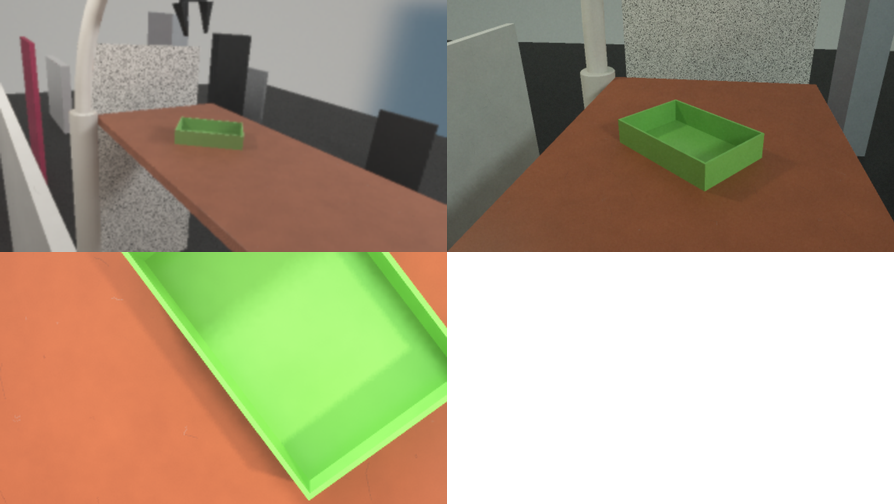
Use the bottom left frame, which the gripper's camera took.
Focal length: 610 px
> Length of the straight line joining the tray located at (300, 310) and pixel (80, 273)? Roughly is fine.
Close to 16 centimetres.
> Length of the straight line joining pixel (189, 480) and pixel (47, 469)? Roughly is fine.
Close to 11 centimetres.
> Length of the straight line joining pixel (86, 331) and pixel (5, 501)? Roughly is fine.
Close to 14 centimetres.
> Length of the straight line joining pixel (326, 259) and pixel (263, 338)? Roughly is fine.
Close to 7 centimetres.
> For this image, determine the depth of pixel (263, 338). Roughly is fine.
Depth: 43 centimetres.
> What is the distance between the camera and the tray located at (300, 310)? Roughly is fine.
About 42 centimetres from the camera.
